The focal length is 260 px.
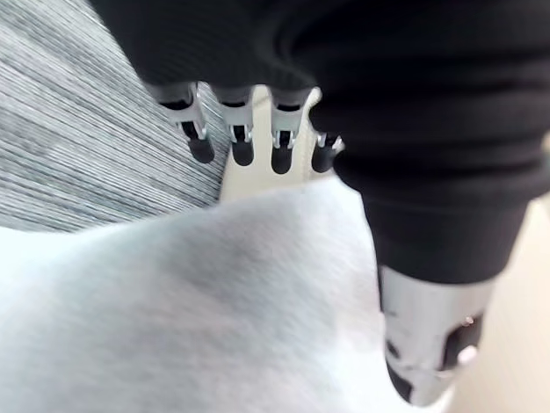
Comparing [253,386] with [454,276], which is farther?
[253,386]

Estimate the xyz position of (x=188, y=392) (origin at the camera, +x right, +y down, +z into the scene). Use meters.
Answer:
(-0.033, 0.071, 0.100)

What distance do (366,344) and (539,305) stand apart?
8.2 cm

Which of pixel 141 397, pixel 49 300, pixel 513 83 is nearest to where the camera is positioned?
pixel 513 83

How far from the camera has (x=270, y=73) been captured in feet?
0.242

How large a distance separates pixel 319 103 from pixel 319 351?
0.352ft

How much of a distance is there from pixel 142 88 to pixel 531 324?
42.8 cm

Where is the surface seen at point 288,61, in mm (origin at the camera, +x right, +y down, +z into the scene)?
(3, -35, 65)

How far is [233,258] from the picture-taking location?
133 mm

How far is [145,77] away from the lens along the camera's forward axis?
0.084 meters

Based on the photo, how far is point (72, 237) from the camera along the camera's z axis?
6.34 inches

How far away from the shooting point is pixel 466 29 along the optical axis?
41 mm

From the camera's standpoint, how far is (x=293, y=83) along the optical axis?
7.7 centimetres

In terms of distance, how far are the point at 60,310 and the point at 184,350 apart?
6.6 cm

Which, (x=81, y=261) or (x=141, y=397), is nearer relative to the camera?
(x=141, y=397)

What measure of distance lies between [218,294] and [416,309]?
0.091 metres

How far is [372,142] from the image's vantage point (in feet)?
0.177

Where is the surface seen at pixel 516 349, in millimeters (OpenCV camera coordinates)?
(115, 68, 121)

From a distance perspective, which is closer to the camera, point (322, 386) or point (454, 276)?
point (454, 276)

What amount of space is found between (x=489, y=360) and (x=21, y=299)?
0.234 metres

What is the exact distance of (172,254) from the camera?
0.435 ft

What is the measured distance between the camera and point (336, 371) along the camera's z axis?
0.383ft

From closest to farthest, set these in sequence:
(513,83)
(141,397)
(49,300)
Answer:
(513,83)
(141,397)
(49,300)
